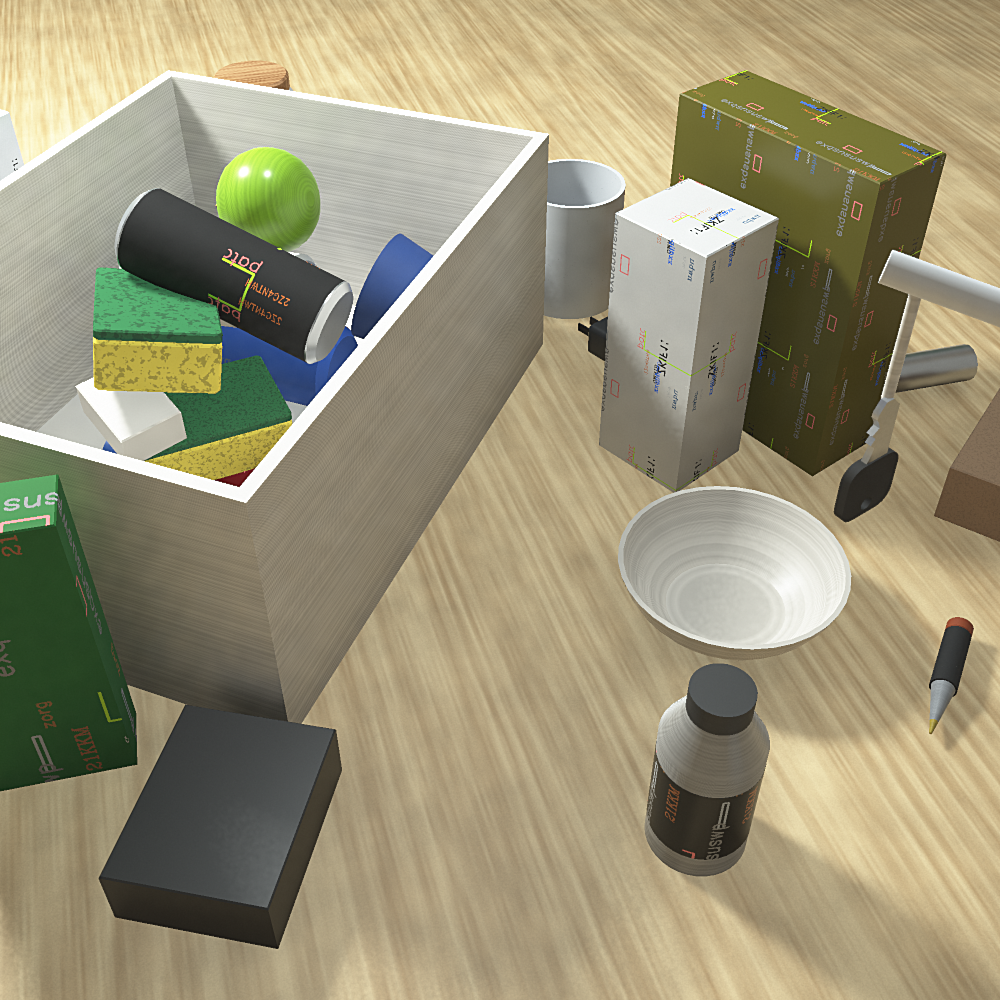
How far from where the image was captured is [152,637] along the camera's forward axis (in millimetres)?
618

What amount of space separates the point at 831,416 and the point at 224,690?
415 mm

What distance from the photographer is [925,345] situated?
2.982 feet

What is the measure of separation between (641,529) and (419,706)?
6.71 inches

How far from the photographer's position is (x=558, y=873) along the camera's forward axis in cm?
57.3

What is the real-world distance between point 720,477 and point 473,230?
236 millimetres

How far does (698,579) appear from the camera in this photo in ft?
2.35

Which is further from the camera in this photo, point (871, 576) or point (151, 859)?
point (871, 576)

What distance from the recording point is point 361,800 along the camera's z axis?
0.60 m

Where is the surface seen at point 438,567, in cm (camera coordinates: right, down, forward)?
(-3.8, 4.2, 72.9)

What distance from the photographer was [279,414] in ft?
2.33

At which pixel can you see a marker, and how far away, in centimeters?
[948,667], 65.0 centimeters

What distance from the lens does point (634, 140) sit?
1.18 metres

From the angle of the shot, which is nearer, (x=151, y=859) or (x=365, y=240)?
(x=151, y=859)

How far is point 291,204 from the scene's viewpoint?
77.4cm

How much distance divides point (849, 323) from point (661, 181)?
0.45 meters

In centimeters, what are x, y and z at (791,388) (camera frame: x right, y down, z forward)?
(19.1, -7.3, 77.3)
